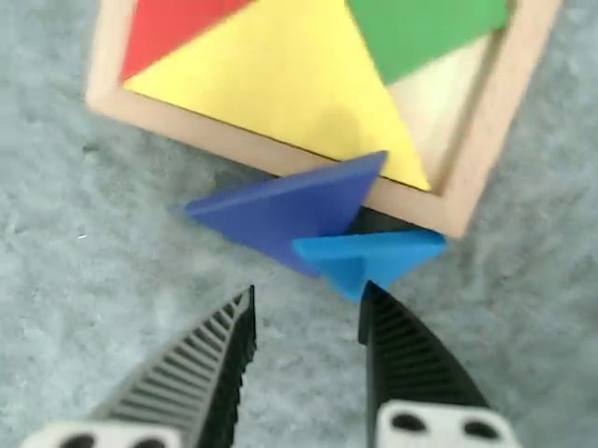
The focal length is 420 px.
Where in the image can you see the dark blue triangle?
(279,211)

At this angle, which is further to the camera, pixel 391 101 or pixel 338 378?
pixel 338 378

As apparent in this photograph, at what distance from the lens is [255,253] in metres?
0.135

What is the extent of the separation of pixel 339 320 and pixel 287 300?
0.73 inches

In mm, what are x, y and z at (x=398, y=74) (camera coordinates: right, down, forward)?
(31, -41, 121)

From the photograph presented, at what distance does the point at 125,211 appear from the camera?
0.137 meters

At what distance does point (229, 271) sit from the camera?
13.7cm

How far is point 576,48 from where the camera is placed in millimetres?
116

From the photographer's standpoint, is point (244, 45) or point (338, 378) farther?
point (338, 378)

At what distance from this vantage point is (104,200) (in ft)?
0.455

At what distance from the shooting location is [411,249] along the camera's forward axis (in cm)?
13.0

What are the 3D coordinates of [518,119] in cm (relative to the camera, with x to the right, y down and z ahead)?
(6.6, -2.9, 12.4)

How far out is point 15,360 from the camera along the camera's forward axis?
6.57 inches

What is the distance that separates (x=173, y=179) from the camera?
0.136 metres

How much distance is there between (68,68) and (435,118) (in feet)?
0.387

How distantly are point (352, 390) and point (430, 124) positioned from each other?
0.091 metres

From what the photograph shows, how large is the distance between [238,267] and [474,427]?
3.24 inches
